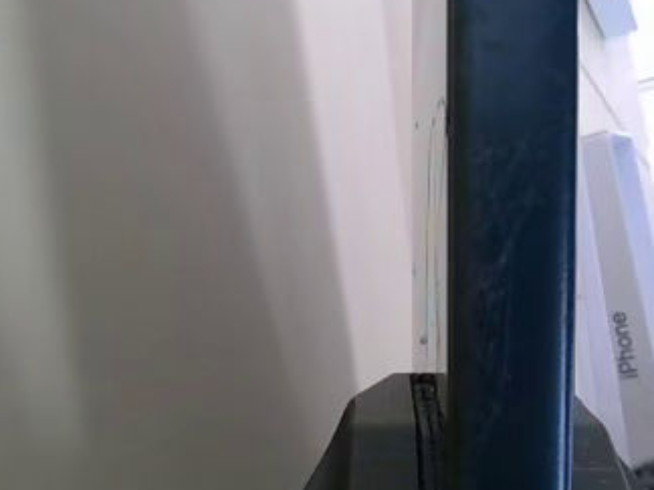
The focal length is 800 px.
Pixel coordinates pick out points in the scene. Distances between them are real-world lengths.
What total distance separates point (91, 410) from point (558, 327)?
59 millimetres

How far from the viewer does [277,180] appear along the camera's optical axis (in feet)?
0.477

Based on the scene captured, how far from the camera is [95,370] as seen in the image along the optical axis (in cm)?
9.7

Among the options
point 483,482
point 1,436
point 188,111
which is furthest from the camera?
point 188,111

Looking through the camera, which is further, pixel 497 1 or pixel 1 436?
pixel 1 436

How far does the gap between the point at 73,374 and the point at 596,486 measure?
6.0 centimetres

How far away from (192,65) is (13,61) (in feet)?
0.120

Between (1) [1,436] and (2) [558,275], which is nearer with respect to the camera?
(2) [558,275]

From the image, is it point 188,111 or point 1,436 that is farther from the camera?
point 188,111

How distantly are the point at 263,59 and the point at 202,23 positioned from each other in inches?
0.67

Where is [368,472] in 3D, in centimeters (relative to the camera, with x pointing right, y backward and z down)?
(0.4, -6.9, 2.0)

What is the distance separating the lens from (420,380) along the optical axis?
9.3 centimetres

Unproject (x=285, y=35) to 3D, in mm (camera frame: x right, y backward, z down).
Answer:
(-8, -161, -40)

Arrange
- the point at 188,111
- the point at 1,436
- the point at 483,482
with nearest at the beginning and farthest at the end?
the point at 483,482
the point at 1,436
the point at 188,111

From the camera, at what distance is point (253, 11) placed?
0.498 ft

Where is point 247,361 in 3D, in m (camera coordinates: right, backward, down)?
(-0.012, -0.124, 0.018)

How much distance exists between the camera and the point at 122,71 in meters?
0.116

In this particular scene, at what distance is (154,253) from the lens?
4.41 inches

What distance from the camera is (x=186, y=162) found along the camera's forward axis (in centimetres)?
12.4

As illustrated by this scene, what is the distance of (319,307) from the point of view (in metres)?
0.149

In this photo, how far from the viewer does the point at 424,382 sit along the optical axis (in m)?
0.092
